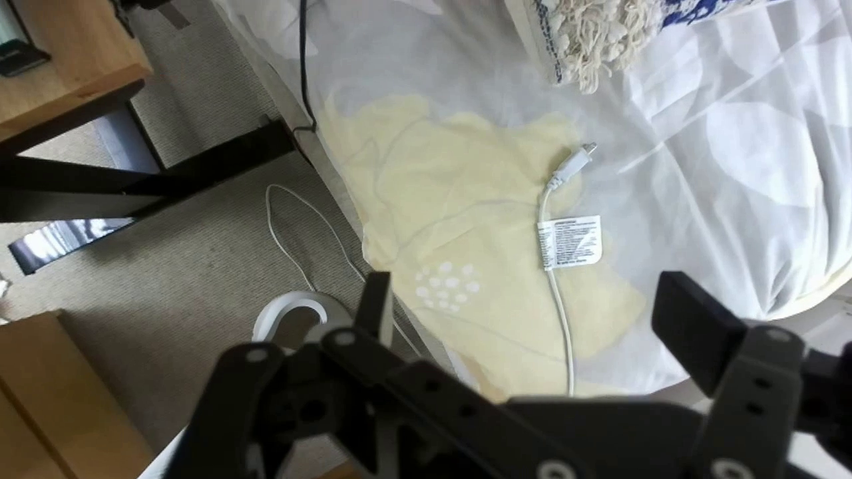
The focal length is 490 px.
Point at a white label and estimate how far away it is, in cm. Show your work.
Location: (569, 237)
Endpoints: (540, 246), (600, 238)
Apparent size = √((600 - 540)² + (246 - 238)²) = 61 px
True size ≈ 6.8 cm
Depth = focal length · true size / apparent size = 490 · 6.8 / 61 = 54.6 cm
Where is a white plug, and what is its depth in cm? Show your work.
Location: (578, 160)
Endpoints: (546, 187), (596, 144)
Apparent size = √((596 - 546)² + (187 - 144)²) = 66 px
True size ≈ 7.1 cm
Depth = focal length · true size / apparent size = 490 · 7.1 / 66 = 52.7 cm
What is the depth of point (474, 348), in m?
0.543
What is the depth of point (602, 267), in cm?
53.4
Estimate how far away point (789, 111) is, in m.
0.554
